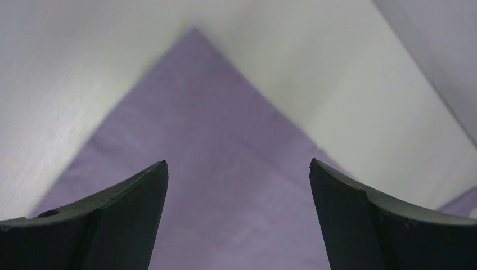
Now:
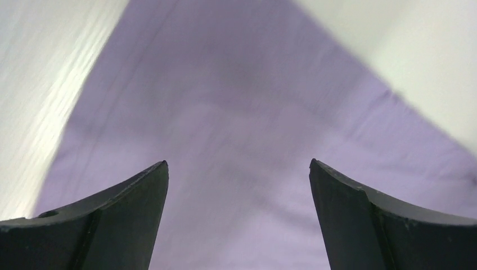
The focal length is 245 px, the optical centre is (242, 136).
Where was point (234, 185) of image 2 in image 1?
[204, 169]
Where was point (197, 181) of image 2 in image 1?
[173, 162]
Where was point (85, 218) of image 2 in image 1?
on the gripper
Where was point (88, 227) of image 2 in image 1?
on the gripper
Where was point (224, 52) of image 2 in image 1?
[197, 60]
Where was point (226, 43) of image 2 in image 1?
[198, 53]
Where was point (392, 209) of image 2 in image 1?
on the gripper
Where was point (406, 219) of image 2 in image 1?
on the gripper
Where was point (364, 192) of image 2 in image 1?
on the gripper
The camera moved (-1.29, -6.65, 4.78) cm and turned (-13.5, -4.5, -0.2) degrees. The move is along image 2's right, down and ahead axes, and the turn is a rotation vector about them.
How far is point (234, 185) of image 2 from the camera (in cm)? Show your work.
Same point in image 1: (204, 169)
Lens distortion: small
With the camera's turn undone = (204, 169) rotated by (13.5, 4.5, 0.2) degrees = (224, 111)
Disparity in y = 111 - 185 = -74 px
Pixels from centre = 111 - 136 = -25 px
Depth = (focal length * move down - pixels from centre * move ahead) / disparity = (245 * (-6.65) - (-25) * 4.78) / (-74) = (-1629.25 - (-119.5)) / (-74) = -1509.75 / (-74) = 20.4 cm
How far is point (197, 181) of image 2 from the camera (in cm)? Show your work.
Same point in image 1: (173, 162)
Lens distortion: small
With the camera's turn undone = (173, 162) rotated by (13.5, 4.5, 0.2) degrees = (193, 104)
Disparity in y = 104 - 181 = -77 px
Pixels from centre = 104 - 136 = -32 px
Depth = (focal length * move down - pixels from centre * move ahead) / disparity = (245 * (-6.65) - (-32) * 4.78) / (-77) = (-1629.25 - (-152.96)) / (-77) = -1476.29 / (-77) = 19.2 cm
